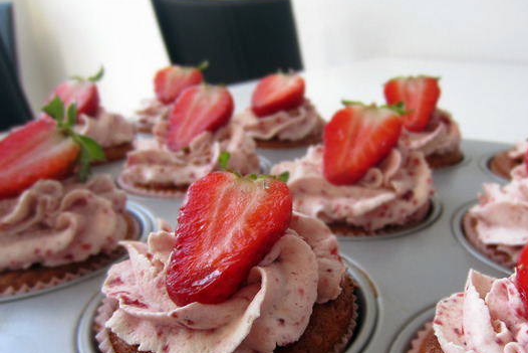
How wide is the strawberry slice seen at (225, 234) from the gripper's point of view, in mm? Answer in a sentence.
The breadth of the strawberry slice seen at (225, 234) is about 25 mm.

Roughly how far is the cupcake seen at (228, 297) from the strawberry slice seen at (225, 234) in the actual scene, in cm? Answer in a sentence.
The estimated distance from the strawberry slice seen at (225, 234) to the cupcake seen at (228, 297) is 1.7 cm.

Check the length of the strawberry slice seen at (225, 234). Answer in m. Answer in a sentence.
The estimate for the length of the strawberry slice seen at (225, 234) is 0.040 m.

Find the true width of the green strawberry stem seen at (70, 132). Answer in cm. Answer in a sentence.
The span of the green strawberry stem seen at (70, 132) from edge to edge is 2.7 cm.

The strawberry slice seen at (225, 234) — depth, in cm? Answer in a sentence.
Relative to the camera, the strawberry slice seen at (225, 234) sits at a depth of 19.7 cm.

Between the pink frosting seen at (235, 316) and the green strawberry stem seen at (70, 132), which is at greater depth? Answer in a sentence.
Depth comparison of the pink frosting seen at (235, 316) and the green strawberry stem seen at (70, 132): the farther is the green strawberry stem.

